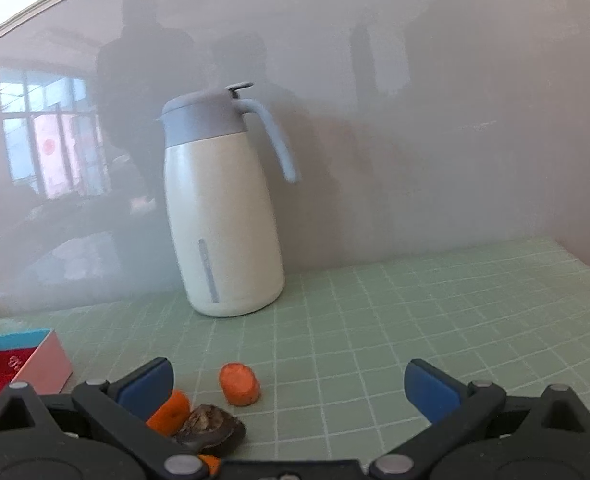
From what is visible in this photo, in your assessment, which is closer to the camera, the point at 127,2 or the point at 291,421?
the point at 291,421

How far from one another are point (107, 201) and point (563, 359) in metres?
0.598

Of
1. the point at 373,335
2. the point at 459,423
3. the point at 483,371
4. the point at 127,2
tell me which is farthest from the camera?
the point at 127,2

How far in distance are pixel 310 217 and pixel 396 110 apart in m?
0.196

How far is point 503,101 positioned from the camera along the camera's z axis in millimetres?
461

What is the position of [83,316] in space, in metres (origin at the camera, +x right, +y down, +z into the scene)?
(-0.318, 0.107, 0.461)

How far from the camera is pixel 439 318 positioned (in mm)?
341

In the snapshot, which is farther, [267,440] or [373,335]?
[373,335]

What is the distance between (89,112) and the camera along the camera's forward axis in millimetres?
451

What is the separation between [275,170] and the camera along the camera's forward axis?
1.582 ft

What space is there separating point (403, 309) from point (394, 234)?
16.7cm

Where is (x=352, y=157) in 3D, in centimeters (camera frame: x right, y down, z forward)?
(7.9, -11.5, 48.3)

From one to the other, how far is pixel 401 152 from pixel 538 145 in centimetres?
25.3

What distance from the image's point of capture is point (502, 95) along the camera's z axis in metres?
0.459

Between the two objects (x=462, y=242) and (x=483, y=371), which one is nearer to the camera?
(x=483, y=371)

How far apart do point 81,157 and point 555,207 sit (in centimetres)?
77.8

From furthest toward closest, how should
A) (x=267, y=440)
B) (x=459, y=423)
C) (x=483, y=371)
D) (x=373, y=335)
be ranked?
(x=373, y=335) → (x=483, y=371) → (x=267, y=440) → (x=459, y=423)

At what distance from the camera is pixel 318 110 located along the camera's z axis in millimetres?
465

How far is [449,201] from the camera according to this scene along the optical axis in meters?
0.501

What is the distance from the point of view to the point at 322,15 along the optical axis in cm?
42.8

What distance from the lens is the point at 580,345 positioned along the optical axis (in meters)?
0.245

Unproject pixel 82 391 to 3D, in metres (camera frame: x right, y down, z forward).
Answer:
(-0.055, 0.038, 0.074)

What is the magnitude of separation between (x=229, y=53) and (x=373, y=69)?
19.8 centimetres
